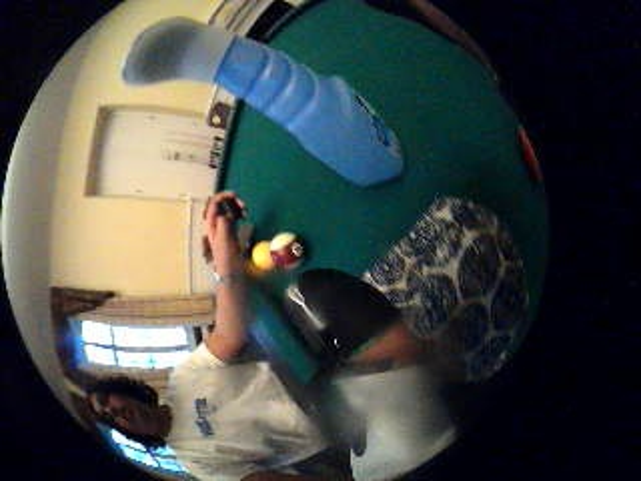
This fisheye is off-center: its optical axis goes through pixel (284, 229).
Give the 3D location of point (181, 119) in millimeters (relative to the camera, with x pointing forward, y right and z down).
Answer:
(2021, -1819, -1959)

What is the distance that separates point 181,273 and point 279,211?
259.7 cm

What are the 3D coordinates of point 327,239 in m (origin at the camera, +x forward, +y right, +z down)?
(0.219, 0.062, 0.014)

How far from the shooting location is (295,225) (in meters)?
0.280

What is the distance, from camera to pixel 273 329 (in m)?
0.262

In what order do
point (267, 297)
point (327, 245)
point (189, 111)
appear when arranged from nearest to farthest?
point (327, 245) < point (267, 297) < point (189, 111)

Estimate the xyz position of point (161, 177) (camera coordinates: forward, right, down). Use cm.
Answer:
(210.8, -209.0, -89.6)

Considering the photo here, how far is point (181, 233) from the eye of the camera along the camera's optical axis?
2249 millimetres

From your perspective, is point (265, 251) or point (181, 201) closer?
point (265, 251)

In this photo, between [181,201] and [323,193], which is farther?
[181,201]

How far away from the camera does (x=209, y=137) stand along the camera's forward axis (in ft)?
7.884

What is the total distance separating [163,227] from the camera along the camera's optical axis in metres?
2.070

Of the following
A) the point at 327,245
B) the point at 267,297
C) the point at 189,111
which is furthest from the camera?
the point at 189,111

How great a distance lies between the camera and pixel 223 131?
8.220 ft

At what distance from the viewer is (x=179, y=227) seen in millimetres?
2239

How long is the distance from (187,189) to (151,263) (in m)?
1.381

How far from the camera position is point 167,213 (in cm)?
212.6

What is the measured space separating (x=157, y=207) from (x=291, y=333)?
9.091 ft

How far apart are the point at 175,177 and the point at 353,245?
9.845 feet

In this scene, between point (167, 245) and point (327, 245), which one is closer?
point (327, 245)

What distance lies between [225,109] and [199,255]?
2.511 meters

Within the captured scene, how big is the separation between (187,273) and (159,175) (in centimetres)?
173.5

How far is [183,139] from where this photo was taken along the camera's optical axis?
7.084 ft
